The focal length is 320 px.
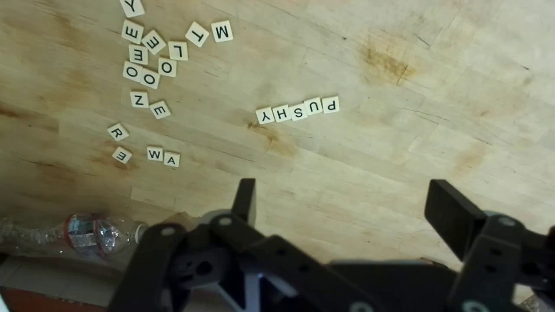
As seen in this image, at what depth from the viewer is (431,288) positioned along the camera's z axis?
0.280 ft

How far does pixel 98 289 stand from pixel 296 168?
386 millimetres

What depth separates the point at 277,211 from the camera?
453 millimetres

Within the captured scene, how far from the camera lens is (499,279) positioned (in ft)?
0.260

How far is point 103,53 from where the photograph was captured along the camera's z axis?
1.101ft

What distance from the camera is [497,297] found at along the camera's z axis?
0.235ft

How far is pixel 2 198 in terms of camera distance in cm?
44.3

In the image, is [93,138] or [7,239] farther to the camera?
[7,239]

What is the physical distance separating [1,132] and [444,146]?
543mm

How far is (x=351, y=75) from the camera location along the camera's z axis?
13.69 inches

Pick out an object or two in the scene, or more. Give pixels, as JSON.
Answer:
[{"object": "clear plastic bottle", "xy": [88, 234]}]

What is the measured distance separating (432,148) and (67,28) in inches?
16.92

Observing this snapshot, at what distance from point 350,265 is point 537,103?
1.301 feet

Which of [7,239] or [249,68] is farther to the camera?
[7,239]

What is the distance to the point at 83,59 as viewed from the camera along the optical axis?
1.113ft

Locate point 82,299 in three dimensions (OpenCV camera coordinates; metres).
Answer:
(-0.307, 0.221, 0.497)

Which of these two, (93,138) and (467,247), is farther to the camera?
(93,138)

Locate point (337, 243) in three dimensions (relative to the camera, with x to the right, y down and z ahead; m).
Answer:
(0.089, 0.132, 0.487)
